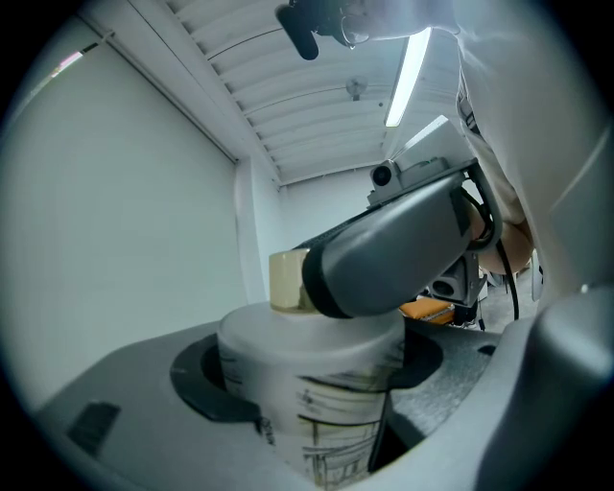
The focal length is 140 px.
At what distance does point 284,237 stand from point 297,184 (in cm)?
112.2

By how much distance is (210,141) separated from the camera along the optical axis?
3.974 ft

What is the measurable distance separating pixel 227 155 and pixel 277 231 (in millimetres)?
1265

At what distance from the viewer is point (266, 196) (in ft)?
6.572

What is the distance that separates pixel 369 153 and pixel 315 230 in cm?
191.3

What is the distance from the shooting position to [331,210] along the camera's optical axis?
2622mm

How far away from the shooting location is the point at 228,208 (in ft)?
4.696

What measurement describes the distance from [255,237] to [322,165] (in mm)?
2015

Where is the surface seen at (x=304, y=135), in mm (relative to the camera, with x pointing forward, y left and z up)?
(1926, 74, 1665)

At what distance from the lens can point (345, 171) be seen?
8.805ft

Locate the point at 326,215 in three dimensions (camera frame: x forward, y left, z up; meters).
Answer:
(2.619, -0.317, 0.524)

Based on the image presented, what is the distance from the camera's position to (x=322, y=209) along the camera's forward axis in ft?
8.666

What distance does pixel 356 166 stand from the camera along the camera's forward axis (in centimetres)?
254.4

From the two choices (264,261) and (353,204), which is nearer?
(264,261)

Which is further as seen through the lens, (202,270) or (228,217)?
(228,217)

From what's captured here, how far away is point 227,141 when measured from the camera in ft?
4.494

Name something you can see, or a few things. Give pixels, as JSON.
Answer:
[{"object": "container", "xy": [317, 402]}]

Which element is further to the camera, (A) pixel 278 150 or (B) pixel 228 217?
(A) pixel 278 150
